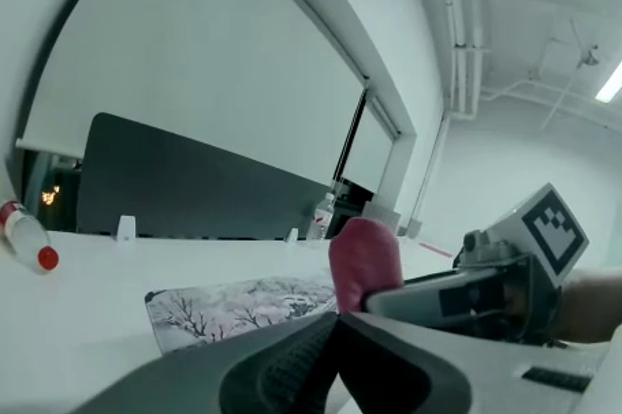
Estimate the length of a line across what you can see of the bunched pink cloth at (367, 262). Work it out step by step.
True size ≈ 5.6 cm
Endpoints: (331, 268), (399, 258)
Size in the image = sqrt((399 - 331)^2 + (268 - 258)^2) = 69 px
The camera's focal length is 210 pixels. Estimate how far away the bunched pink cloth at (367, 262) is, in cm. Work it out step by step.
Distance = focal length * true size / size in the image = 210 * 5.6 / 69 = 17.0 cm
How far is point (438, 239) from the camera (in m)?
2.801
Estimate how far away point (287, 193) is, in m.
0.680
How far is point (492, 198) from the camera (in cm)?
251.6
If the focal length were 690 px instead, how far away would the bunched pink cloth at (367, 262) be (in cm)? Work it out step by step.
Distance = focal length * true size / size in the image = 690 * 5.6 / 69 = 56.0 cm
